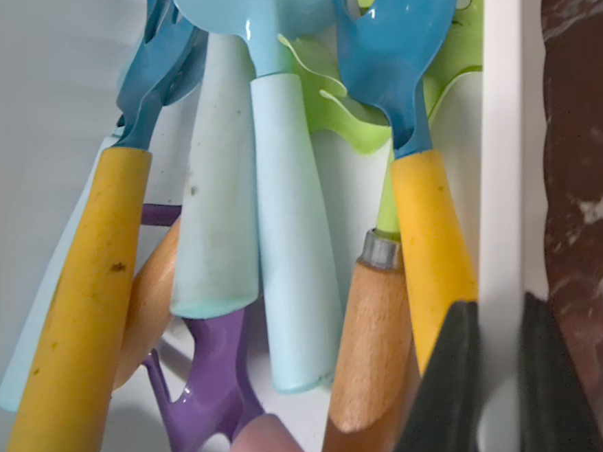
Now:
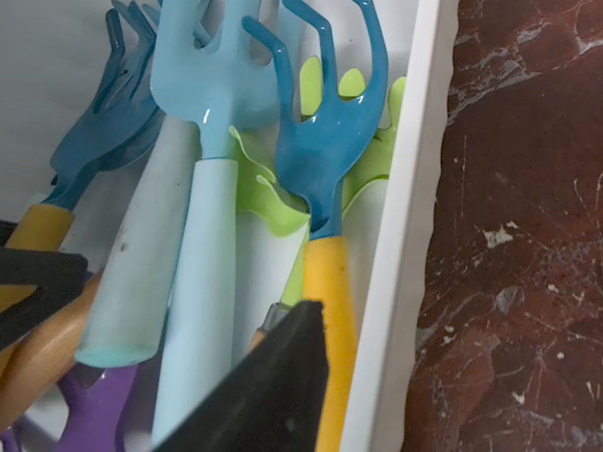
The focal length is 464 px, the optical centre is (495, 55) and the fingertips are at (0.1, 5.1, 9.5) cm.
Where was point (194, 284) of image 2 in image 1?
[279, 220]
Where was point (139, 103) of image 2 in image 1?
[178, 25]
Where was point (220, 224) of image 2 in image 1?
[293, 151]
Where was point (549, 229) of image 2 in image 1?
out of view
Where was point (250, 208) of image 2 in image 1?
[324, 125]
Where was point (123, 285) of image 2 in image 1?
[204, 233]
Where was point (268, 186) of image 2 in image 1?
[335, 102]
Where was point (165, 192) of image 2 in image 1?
[226, 123]
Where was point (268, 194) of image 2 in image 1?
[338, 110]
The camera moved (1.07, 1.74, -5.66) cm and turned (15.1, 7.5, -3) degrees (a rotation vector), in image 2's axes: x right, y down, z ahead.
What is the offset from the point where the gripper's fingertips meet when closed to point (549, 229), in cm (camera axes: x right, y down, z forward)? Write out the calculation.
In image 1: out of view, so can't triangulate
Depth by eye ≈ 19.5 cm
Right of the camera ≈ 2.3 cm
Down from the camera ≈ 6.8 cm
From the fingertips = (right, down, depth) - fingertips = (2.3, 6.8, 19.5) - (0.1, 5.1, 9.5) = (2.2, 1.7, 10.0) cm
Would closing now pinch that exact spot? no
